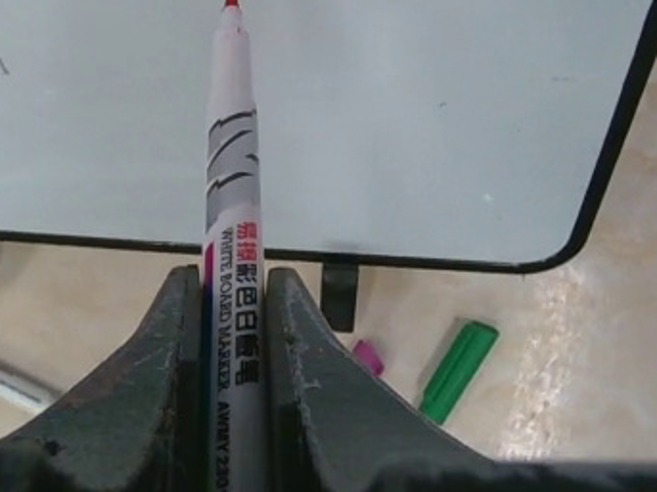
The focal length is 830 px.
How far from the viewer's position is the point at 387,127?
0.25 m

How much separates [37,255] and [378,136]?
161 millimetres

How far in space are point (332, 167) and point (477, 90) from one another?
0.176 ft

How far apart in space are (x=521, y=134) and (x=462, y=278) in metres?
0.09

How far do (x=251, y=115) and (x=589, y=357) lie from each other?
0.21 m

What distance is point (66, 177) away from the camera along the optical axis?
0.28 m

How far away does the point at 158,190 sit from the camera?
282 millimetres

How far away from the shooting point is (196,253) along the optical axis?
1.023 ft

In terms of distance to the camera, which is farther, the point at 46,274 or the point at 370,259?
the point at 46,274

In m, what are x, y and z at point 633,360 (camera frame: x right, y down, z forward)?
(0.113, 0.042, 0.324)

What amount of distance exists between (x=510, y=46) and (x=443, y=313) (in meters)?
0.13

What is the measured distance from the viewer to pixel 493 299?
32.5 cm

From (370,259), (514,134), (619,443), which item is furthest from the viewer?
(619,443)

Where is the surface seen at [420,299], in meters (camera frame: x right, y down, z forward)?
(0.035, 0.020, 0.327)

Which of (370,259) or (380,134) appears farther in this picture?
(370,259)

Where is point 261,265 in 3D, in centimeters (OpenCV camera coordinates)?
(-1.1, 0.3, 13.4)

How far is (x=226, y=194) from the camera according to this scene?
0.463ft

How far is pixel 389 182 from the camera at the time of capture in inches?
10.52

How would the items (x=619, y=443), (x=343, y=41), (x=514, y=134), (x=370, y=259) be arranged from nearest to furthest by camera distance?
(x=343, y=41), (x=514, y=134), (x=370, y=259), (x=619, y=443)

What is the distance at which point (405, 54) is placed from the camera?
229mm

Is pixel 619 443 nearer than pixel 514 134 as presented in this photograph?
No

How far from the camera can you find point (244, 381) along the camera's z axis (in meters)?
0.11

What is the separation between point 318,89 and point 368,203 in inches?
1.96
